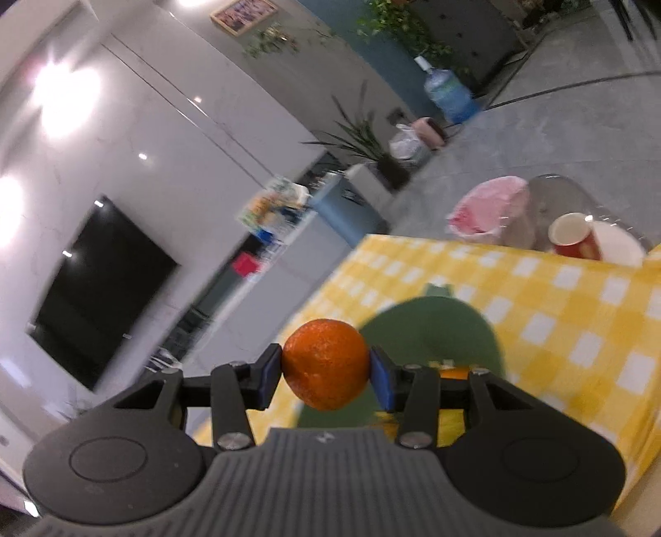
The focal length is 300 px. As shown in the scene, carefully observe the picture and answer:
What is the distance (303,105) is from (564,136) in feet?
5.186

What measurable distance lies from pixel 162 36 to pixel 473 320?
2.434 m

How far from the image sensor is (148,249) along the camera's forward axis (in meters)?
1.632

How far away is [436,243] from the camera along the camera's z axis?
43.6 centimetres

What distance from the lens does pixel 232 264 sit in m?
1.926

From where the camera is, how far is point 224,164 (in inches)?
69.62

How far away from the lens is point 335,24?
1746 millimetres

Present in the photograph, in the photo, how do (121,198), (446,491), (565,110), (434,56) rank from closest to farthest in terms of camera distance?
(446,491) → (565,110) → (121,198) → (434,56)

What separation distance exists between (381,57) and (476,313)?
2429 millimetres

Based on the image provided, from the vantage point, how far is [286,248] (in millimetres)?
1712

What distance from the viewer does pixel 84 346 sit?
159.1cm

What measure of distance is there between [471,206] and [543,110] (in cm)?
106.1

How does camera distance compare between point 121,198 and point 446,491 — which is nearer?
point 446,491

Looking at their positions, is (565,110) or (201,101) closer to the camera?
(565,110)

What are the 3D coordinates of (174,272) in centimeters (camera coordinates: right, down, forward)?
(-90.5, -4.1, 171.8)

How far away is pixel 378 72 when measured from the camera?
75.57 inches

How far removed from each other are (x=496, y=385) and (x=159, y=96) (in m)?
2.201

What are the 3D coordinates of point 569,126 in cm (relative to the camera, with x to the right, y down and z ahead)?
(105.3, -65.6, 90.3)

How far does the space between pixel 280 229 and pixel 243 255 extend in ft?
1.009

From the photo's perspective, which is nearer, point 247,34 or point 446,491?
point 446,491

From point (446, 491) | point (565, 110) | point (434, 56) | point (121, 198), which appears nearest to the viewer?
point (446, 491)

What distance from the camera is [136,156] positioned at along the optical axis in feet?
5.174

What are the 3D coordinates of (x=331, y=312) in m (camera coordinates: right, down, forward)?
(0.011, 0.059, 0.540)
